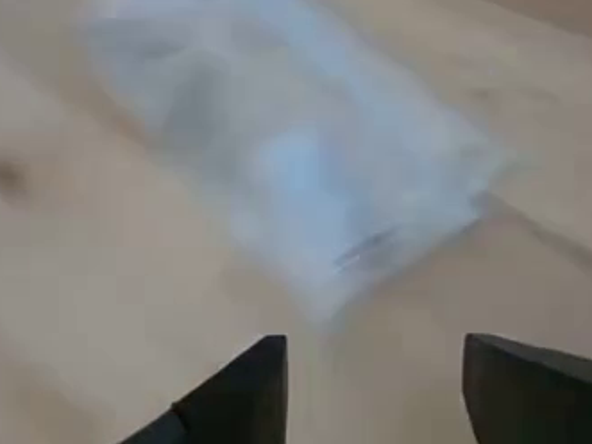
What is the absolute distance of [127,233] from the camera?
21.5cm

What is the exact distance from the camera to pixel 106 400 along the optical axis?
20.0cm

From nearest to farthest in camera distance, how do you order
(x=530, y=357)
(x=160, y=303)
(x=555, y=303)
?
(x=530, y=357) < (x=555, y=303) < (x=160, y=303)

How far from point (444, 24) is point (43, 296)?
6.87 inches

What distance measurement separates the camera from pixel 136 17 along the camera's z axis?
0.242m

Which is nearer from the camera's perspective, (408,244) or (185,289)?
(408,244)

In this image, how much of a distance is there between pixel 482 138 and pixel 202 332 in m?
0.110

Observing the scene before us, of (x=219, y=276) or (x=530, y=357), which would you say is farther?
(x=219, y=276)

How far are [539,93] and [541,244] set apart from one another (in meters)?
0.047

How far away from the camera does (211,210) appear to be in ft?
0.674

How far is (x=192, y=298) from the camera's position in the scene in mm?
199

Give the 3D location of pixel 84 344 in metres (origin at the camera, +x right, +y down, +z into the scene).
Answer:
(-0.076, 0.044, 0.209)

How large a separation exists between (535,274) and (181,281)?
0.379 ft

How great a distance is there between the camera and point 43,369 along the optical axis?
213 millimetres

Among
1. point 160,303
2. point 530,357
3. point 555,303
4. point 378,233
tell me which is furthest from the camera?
point 160,303

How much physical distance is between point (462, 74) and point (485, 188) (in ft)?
0.130

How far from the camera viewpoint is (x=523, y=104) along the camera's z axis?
7.00 inches

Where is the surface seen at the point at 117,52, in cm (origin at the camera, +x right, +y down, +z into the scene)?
(-7.2, -6.8, 24.0)

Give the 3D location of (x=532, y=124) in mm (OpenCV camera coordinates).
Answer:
(72, -30, 175)

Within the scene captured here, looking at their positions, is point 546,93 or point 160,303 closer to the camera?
point 546,93

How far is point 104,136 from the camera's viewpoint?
0.759 ft

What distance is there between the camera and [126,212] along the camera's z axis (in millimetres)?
218

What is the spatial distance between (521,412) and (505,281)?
89mm
